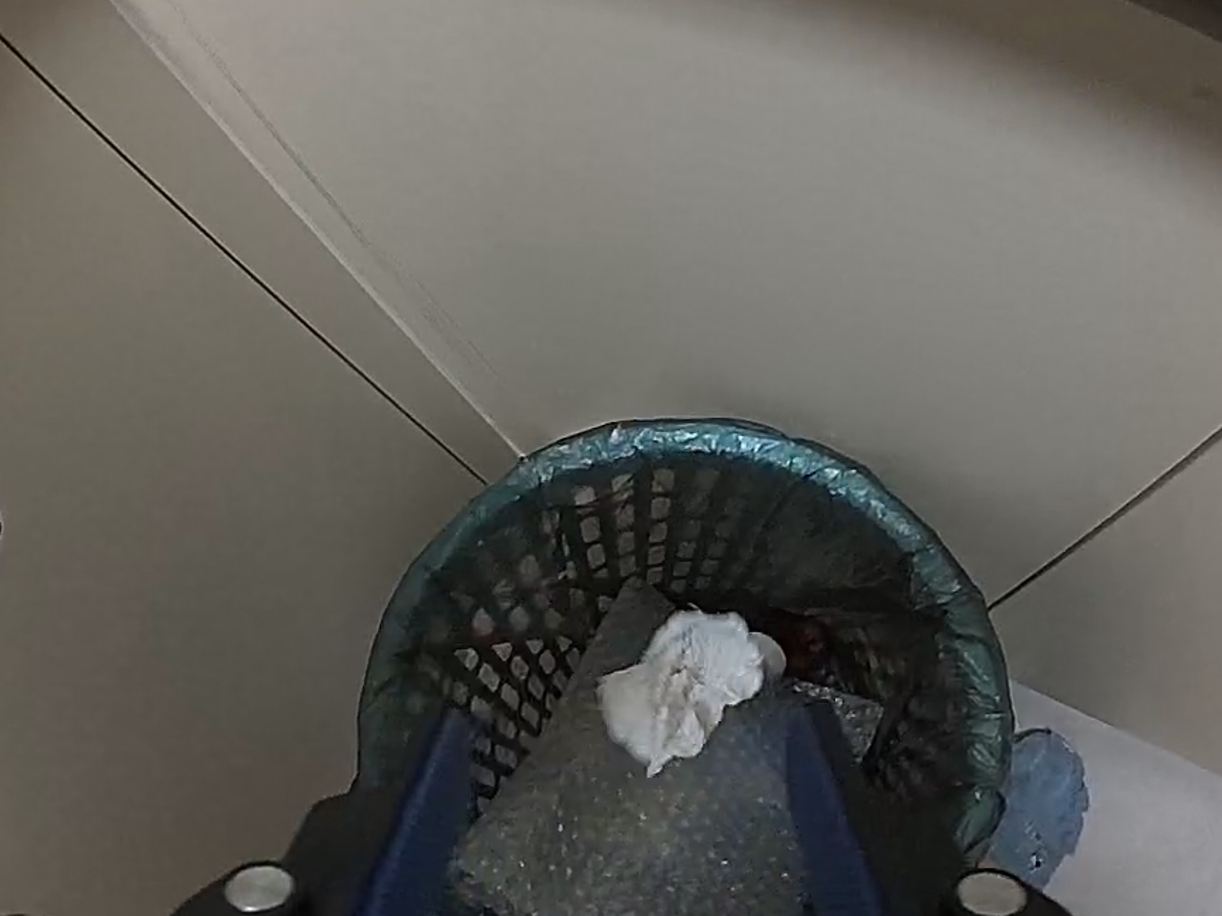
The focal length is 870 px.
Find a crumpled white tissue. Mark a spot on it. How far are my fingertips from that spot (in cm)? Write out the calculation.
Where the fingertips would meet: at (641, 752), depth ≈ 12.9 cm
Crumpled white tissue: at (686, 686), depth ≈ 44.5 cm
Ahead = object depth - fingertip depth = 44.5 - 12.9 = 31.6 cm
Right of the fingertips ≈ 2.6 cm
Down from the fingertips ≈ 5.4 cm
Total distance = sqrt(ahead^2 + right^2 + down^2) = sqrt(31.6^2 + 2.6^2 + 5.4^2) = 32.2 cm
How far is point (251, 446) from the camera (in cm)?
48.2
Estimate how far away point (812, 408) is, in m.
0.363
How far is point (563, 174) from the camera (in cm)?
27.1
